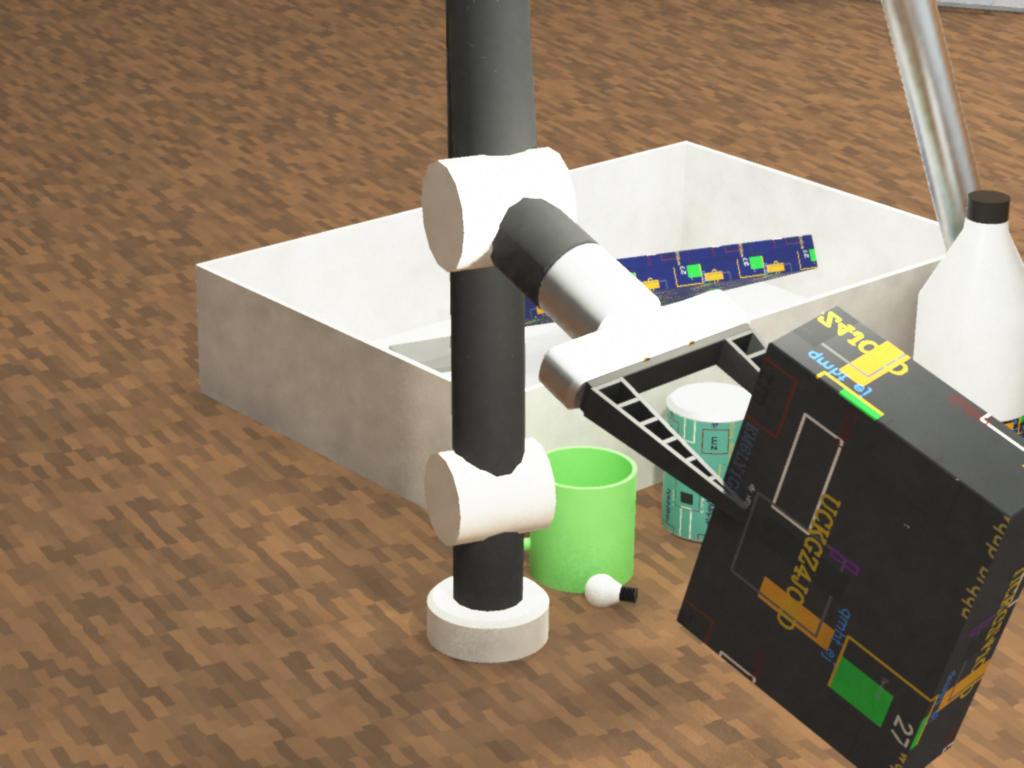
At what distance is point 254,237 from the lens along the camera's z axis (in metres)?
2.663

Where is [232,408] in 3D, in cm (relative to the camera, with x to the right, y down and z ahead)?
(-24.5, 2.1, 223.6)

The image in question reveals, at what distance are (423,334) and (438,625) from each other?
629mm

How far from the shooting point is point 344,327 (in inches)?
92.69

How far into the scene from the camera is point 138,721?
5.668 ft

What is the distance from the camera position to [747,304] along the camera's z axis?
8.166ft

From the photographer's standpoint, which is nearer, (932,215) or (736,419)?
(736,419)

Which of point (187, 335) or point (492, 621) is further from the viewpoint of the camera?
point (187, 335)

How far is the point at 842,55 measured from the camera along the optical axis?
3.384 m

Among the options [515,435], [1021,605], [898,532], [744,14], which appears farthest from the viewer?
[744,14]

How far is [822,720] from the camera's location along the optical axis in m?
1.387

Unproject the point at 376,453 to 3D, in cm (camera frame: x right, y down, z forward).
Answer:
(-11.1, 5.7, 208.4)

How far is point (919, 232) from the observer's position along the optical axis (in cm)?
237.5

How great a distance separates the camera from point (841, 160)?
2946 millimetres

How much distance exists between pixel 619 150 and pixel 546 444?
1.026m

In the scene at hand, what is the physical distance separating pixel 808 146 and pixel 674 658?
1.287 meters

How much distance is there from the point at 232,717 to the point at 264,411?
19.92 inches
